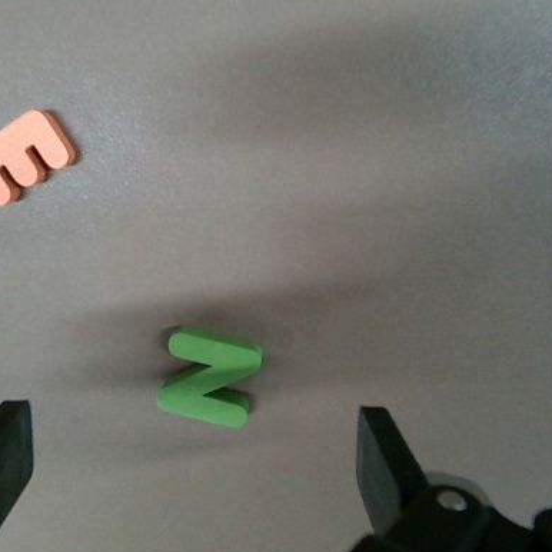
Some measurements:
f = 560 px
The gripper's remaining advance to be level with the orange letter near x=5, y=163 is 0.02 m.
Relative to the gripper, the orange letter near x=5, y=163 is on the left.
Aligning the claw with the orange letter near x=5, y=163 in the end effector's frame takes 0.06 m to the left and 0.08 m up.
